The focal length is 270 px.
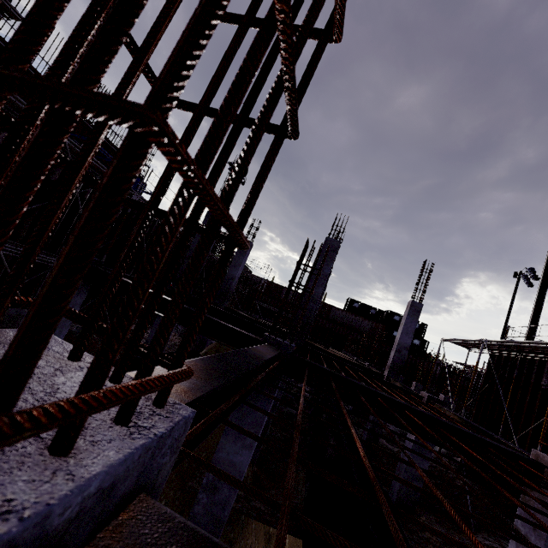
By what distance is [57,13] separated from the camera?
47 cm

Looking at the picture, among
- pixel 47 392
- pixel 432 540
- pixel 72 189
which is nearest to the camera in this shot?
pixel 47 392

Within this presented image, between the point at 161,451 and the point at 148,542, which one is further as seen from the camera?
the point at 161,451

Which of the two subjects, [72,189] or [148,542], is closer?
[148,542]

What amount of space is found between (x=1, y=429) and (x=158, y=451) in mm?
417

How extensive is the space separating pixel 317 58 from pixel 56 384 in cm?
118

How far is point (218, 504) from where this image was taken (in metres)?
4.66

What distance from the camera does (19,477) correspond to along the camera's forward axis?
1.23ft

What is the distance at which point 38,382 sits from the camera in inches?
24.0

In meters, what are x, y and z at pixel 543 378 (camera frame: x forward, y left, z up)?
(10.40, -10.22, -3.98)

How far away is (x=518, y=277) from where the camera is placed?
28.3m

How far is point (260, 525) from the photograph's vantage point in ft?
20.1

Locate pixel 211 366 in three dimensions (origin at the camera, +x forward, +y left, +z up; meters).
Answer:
(1.92, 0.44, -0.65)

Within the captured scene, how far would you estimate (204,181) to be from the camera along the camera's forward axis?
1.55ft

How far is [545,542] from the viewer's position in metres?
3.99

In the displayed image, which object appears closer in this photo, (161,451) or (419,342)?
(161,451)

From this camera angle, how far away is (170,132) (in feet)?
1.18

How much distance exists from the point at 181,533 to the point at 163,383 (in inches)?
12.0

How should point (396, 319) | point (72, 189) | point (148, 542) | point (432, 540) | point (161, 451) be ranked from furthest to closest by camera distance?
point (396, 319)
point (432, 540)
point (72, 189)
point (161, 451)
point (148, 542)

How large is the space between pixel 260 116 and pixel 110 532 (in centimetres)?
94

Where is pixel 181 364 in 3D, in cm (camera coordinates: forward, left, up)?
(75, 25, -25)

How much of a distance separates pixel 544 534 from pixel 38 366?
674 cm

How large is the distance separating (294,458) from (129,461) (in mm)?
1063
